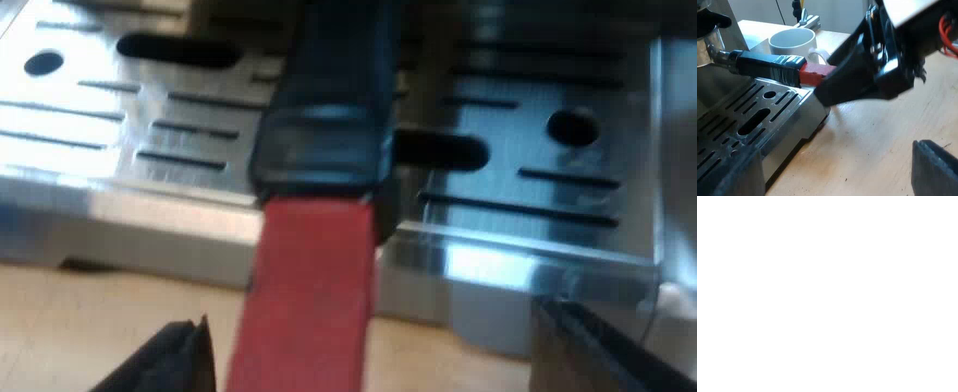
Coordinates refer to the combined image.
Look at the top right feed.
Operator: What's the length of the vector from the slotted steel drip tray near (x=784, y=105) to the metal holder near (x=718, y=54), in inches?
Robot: 4.5
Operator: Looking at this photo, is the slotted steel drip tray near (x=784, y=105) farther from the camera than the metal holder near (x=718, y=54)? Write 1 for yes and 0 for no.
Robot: 1
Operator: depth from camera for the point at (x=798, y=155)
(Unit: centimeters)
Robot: 39.7
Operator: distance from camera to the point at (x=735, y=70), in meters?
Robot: 0.313
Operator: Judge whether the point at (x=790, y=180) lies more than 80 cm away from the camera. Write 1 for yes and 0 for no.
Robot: 0
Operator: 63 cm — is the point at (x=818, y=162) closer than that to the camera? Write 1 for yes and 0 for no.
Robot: 1
